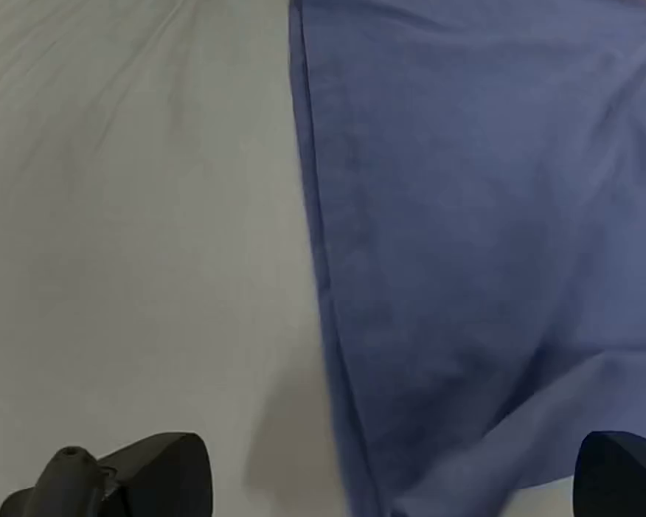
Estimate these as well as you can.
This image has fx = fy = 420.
1. What depth does the camera see the surface at 106,423 at?
13.2 centimetres
2. Depth ordering question: the surface at 350,205 in front of the surface at 109,514 relative to the camera?
no
3. Give the depth of the surface at 610,337 relative to the camera.
15.7 centimetres
4. Between the surface at 245,16 and the surface at 509,144, how far is it?
18.5 centimetres
5. Need depth of the surface at 332,211 from the camera.
17.7 centimetres
6. i need the depth for the surface at 245,16
24.4 centimetres
7. Compute the depth of the surface at 509,144 in camera coordinates.
20.7 centimetres
8. I'm wondering how far the surface at 106,423 is from the surface at 350,205.
13.0 centimetres
